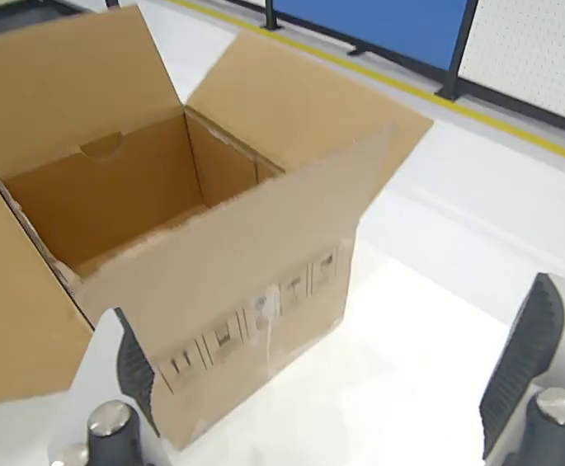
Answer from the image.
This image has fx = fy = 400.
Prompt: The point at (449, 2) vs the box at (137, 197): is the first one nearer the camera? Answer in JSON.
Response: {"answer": false}

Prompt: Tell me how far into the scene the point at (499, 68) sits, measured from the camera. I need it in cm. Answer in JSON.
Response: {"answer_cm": 205.3}

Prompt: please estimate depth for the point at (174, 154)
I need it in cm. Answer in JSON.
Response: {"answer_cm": 56.6}

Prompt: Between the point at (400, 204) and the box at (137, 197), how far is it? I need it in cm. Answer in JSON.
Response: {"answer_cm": 122.6}

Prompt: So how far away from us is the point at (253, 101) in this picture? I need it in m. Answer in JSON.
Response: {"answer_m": 0.481}

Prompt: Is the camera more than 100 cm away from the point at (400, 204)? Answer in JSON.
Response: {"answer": true}

